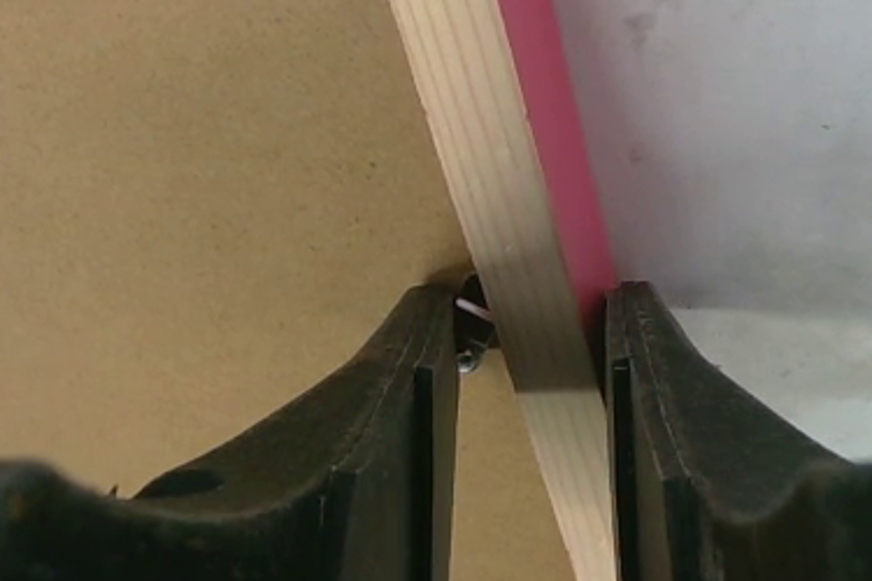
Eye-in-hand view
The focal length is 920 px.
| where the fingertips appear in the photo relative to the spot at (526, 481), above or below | above |
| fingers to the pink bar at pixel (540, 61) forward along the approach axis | 1.4 cm |
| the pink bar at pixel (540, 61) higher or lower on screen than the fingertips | higher |
